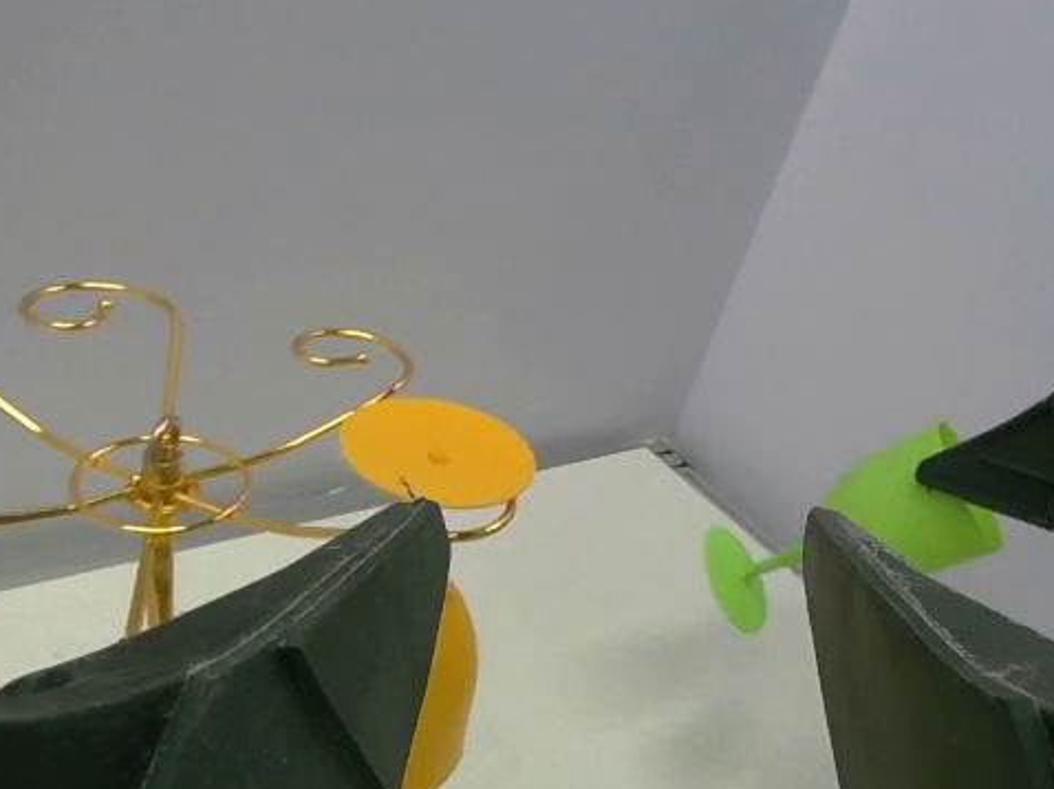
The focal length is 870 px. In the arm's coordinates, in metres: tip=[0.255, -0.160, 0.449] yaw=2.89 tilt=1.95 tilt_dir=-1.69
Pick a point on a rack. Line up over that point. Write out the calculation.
Rack: at (155, 470)
Going straight down, the gripper lands: below the image
Offset right in the image ≈ -0.136 m
Offset up in the image ≈ 0.125 m
Image right, in the arm's axes = (cos(yaw), sin(yaw)) = (cos(2.89), sin(2.89)) = (-0.969, 0.249)
Image up, in the arm's axes = (-sin(yaw), cos(yaw)) = (-0.249, -0.969)
Move = offset right * image right + offset up * image up = -0.136 * (-0.969, 0.249) + 0.125 * (-0.249, -0.969) = (0.101, -0.155) m
Goal = tip + move = (0.255, -0.160) + (0.101, -0.155) = (0.356, -0.315) m
Length of the move = sqrt(0.101^2 + (-0.155)^2) = 0.185 m
Lined up to begin with (within 0.02 m)? 0.185 >= 0.02, so no
